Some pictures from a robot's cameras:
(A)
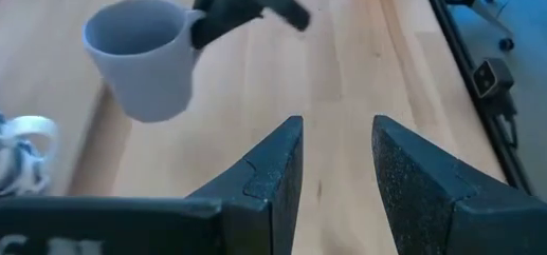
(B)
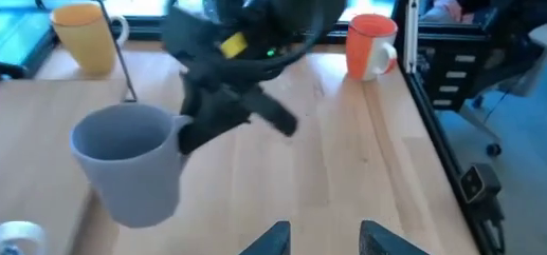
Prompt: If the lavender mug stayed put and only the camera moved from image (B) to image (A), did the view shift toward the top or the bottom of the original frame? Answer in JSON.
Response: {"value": "the bottom"}

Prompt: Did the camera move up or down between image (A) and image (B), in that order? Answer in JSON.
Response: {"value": "up"}

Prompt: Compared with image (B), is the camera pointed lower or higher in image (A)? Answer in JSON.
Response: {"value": "lower"}

